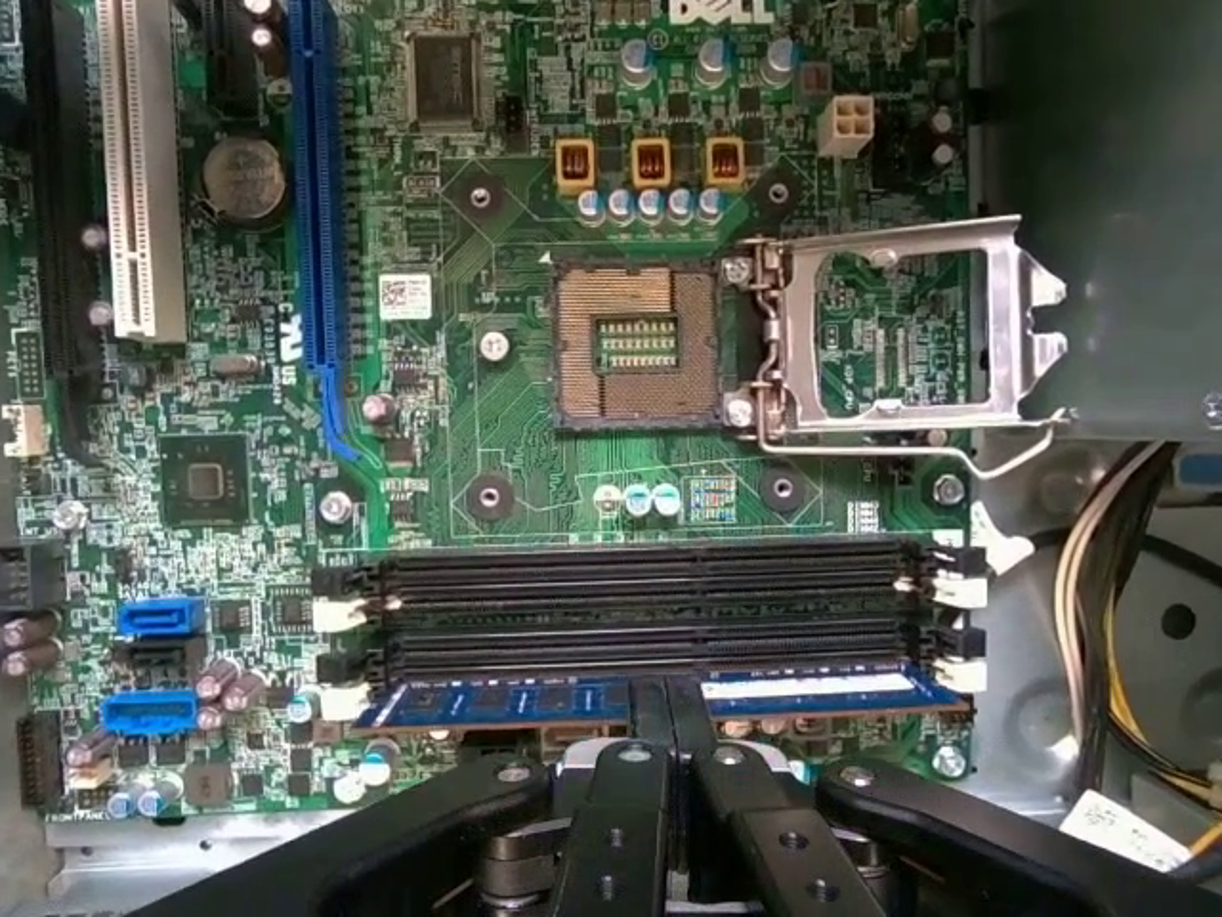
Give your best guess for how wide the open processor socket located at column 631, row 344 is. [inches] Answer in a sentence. To fit around the open processor socket located at column 631, row 344, the fingers should spread 1.6 inches.
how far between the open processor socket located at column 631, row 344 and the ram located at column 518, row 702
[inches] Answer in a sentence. Measured point to point, the open processor socket located at column 631, row 344 and the ram located at column 518, row 702 are 3.6 inches apart.
